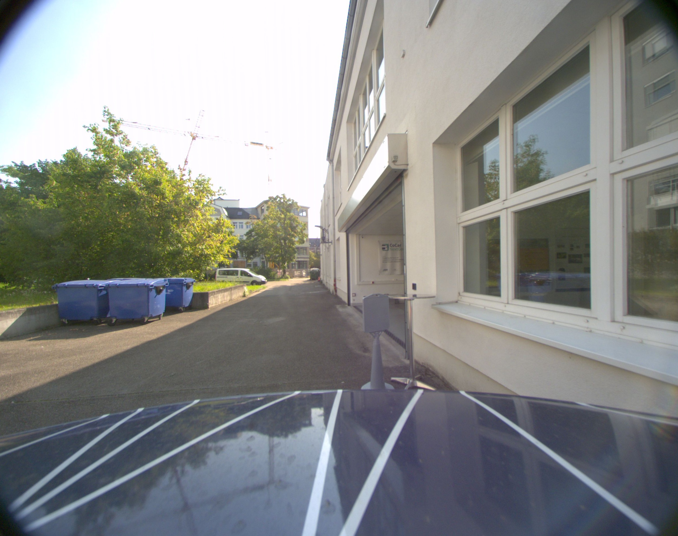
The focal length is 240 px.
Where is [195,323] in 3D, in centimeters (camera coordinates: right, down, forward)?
(-487, 177, 800)

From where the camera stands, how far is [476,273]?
315cm

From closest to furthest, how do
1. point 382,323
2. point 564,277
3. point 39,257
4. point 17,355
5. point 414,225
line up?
point 382,323
point 414,225
point 564,277
point 17,355
point 39,257

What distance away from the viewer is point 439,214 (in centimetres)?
300

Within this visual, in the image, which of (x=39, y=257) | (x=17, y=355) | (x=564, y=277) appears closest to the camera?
(x=564, y=277)

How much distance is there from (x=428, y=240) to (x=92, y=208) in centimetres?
1541

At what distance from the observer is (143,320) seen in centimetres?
709

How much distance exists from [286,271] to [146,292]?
35344 mm

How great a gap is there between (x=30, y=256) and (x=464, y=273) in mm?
15268

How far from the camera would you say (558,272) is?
419 cm

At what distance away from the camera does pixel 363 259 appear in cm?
1027

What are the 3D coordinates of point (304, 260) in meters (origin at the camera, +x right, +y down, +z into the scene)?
(-11.00, -3.17, 72.83)

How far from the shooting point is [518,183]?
220cm

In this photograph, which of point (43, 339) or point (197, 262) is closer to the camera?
point (43, 339)

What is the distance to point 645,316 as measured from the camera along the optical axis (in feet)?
4.63

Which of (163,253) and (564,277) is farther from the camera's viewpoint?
(163,253)

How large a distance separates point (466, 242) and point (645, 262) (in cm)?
162

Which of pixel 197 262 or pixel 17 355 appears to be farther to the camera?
pixel 197 262

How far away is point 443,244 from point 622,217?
5.34ft

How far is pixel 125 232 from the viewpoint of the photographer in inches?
428

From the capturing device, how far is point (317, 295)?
16189 millimetres

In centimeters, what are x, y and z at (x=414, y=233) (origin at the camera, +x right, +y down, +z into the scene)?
(113, -57, 360)

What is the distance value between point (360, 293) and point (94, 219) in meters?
11.9
